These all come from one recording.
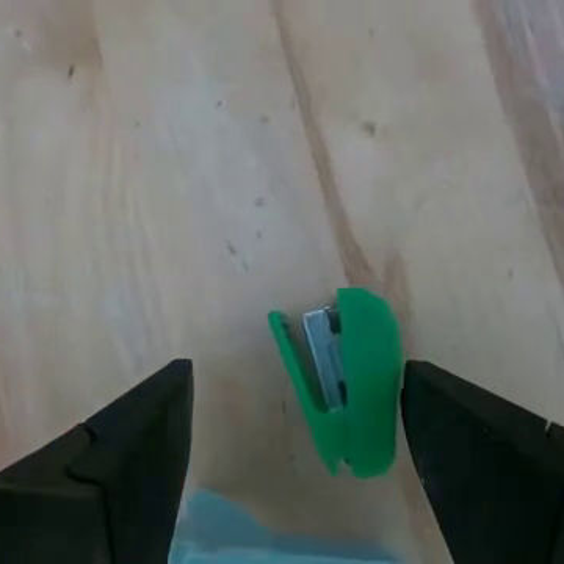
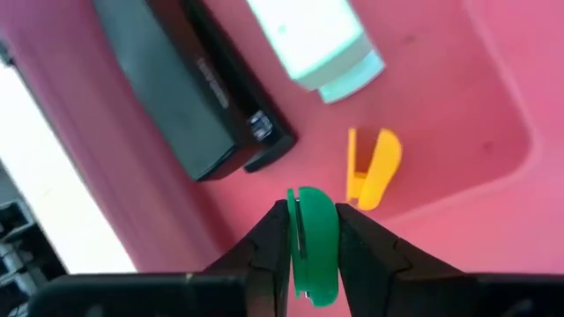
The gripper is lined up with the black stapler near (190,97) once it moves 47 millimeters to the left and 41 millimeters up.
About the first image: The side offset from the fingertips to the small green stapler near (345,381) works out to 11 millimeters to the right.
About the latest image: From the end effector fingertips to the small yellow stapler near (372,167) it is 44 millimeters.
